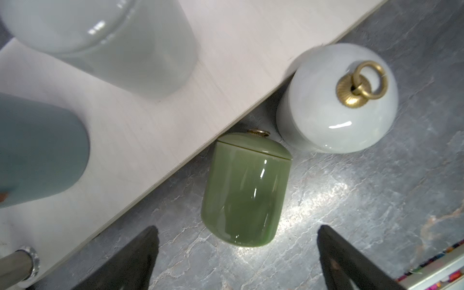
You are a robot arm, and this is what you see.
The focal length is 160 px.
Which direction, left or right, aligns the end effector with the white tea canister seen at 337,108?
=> right
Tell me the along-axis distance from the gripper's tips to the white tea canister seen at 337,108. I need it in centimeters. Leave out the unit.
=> 4.4
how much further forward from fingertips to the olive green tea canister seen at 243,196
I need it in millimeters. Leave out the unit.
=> 28
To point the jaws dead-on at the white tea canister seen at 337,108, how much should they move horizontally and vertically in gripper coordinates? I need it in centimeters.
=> right: 6.8; up: 5.9
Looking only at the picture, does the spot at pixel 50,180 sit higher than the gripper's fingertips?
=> yes
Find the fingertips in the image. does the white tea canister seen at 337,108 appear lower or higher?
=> higher
